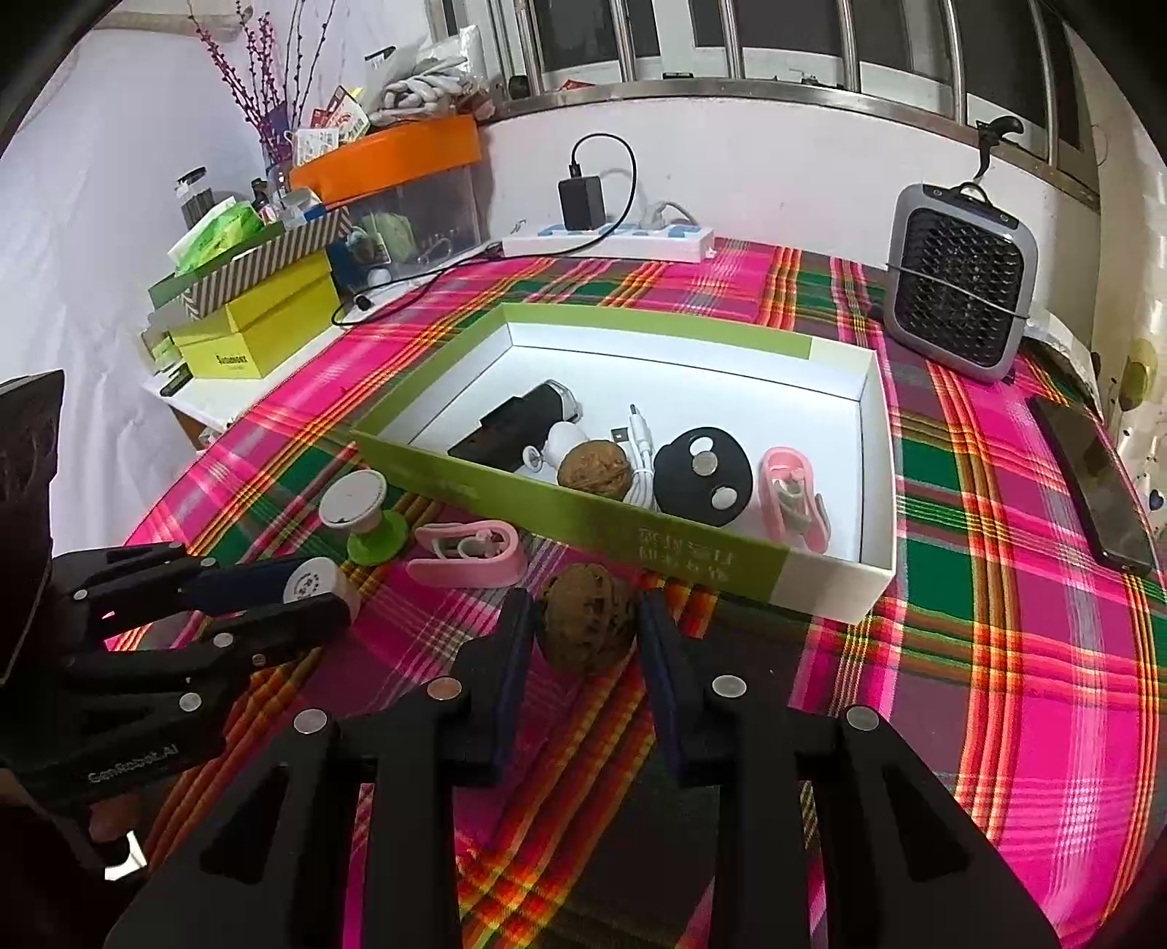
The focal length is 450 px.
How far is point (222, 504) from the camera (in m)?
0.244
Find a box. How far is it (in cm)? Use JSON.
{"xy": [772, 387], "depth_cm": 24.0}
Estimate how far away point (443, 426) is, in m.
0.254
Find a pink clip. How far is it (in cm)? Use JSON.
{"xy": [475, 555], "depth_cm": 17.9}
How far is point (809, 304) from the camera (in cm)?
32.4
